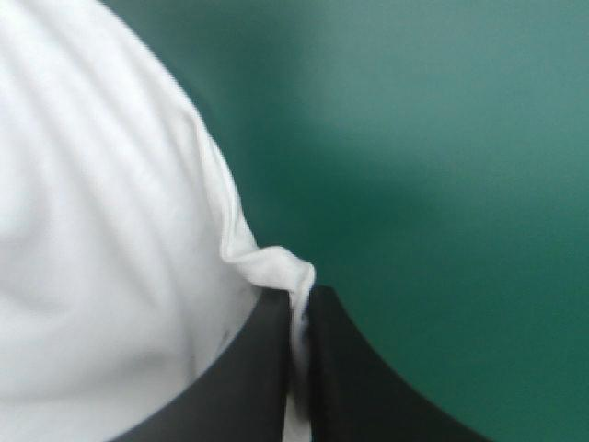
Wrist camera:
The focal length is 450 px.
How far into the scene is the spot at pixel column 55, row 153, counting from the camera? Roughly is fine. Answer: Approximately 11cm
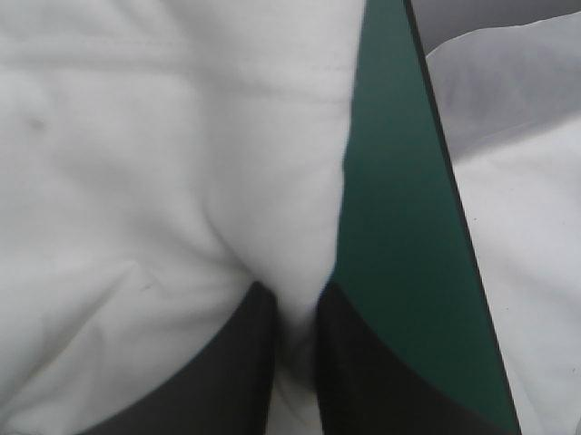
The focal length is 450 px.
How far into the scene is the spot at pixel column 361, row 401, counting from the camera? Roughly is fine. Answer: Approximately 7cm
